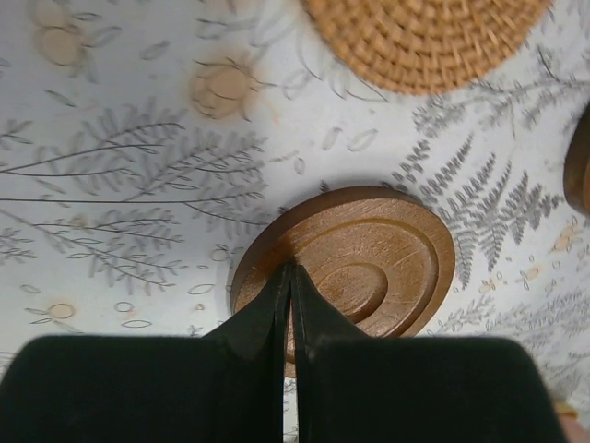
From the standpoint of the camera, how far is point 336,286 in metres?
0.164

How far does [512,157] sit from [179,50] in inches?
5.79

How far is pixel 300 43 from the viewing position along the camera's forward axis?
113 mm

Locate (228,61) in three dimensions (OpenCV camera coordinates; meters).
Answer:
(-0.021, -0.051, 0.110)

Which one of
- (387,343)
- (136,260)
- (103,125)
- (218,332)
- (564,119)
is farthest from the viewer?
(564,119)

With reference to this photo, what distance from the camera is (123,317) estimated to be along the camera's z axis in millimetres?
149

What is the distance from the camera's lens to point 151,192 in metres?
0.125

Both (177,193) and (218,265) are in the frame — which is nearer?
(177,193)

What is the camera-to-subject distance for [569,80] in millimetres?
150

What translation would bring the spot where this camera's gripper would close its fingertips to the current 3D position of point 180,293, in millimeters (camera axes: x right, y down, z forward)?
(-46, 9, 2)

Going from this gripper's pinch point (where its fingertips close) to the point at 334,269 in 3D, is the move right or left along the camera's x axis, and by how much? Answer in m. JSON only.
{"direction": "right", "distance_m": 0.020}

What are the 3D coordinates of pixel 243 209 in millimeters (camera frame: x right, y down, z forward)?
(-21, -6, 139)

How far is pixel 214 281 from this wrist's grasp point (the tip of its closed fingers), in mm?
32

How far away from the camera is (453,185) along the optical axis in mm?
162

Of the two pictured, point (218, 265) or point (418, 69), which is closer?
point (418, 69)

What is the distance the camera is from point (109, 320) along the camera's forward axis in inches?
5.83

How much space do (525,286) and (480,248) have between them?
6.1 cm

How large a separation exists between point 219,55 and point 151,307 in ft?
0.339

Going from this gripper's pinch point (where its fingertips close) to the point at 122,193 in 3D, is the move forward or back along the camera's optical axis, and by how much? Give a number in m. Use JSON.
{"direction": "back", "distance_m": 0.027}

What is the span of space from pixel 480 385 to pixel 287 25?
11.0 cm

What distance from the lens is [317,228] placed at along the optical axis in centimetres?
14.1

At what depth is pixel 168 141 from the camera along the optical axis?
0.117m

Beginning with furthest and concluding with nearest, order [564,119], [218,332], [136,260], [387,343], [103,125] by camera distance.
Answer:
[564,119]
[136,260]
[103,125]
[218,332]
[387,343]

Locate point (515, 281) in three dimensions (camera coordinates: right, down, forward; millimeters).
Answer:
(133, 33, 216)

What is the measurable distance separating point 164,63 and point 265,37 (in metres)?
0.031

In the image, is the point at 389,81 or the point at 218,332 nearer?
the point at 218,332

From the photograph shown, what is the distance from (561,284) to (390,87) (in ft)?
0.658
